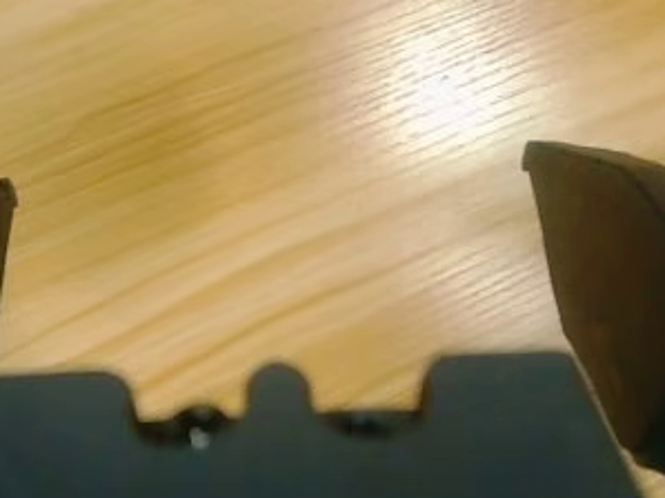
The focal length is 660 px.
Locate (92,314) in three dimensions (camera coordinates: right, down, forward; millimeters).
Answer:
(-80, 22, 213)

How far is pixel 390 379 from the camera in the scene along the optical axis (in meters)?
0.25

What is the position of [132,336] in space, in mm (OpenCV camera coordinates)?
(-68, 30, 219)

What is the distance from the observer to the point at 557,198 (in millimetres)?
114

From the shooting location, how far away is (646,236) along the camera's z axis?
90 mm

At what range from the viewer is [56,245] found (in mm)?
205

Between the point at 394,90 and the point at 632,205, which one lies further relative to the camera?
the point at 394,90

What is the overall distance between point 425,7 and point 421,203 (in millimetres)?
65

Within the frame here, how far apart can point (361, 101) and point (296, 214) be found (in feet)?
0.14

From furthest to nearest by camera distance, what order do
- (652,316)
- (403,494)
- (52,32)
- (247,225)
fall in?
(247,225)
(52,32)
(652,316)
(403,494)

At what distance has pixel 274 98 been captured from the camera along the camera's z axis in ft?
0.69

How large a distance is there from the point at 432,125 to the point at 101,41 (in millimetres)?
112

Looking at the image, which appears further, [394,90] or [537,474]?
[394,90]

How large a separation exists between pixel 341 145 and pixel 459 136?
0.136 ft

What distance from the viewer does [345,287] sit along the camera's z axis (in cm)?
23.4

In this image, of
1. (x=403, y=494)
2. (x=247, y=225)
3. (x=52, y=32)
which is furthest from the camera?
(x=247, y=225)

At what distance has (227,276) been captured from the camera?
0.22 metres

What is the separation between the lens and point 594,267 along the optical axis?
0.10m

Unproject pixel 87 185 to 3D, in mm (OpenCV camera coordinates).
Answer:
(-78, -20, 203)

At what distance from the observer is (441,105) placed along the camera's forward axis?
8.91 inches

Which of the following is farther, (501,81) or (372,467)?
(501,81)

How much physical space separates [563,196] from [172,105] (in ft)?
0.44

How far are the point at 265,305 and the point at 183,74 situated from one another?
0.271 ft
